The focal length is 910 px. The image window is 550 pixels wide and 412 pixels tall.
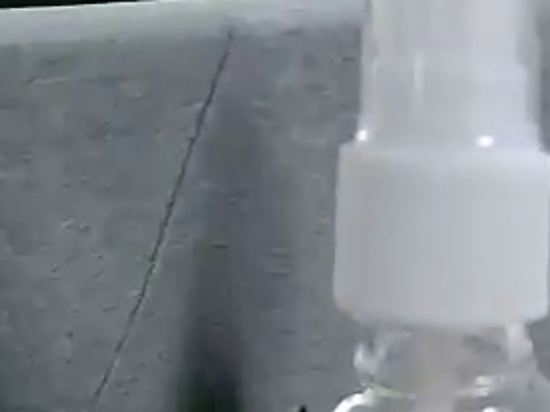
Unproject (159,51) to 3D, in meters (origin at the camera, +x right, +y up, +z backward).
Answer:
(-0.044, 0.060, -0.375)

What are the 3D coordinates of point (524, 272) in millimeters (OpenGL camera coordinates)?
(27, -7, -98)

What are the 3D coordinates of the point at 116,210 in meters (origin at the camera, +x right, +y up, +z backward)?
(-0.065, -0.002, -0.395)

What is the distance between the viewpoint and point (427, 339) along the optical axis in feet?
0.330

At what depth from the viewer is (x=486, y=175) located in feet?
0.317

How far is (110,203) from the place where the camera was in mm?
394

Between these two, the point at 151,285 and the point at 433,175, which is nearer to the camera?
the point at 433,175

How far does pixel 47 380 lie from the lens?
16.30 inches

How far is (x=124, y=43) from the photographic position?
0.367m

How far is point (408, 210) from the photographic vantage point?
9.8 cm

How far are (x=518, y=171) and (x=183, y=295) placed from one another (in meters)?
0.322

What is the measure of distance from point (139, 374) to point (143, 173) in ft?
0.301

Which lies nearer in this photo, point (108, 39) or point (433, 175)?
point (433, 175)

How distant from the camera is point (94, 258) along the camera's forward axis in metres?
0.401

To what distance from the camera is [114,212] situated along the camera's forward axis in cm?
39.5

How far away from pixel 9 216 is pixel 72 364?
7.0 cm

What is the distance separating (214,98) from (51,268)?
0.326 ft

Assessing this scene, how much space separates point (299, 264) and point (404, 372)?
30.6 centimetres

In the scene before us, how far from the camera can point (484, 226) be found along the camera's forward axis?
3.83 inches

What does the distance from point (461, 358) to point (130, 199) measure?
0.304 meters
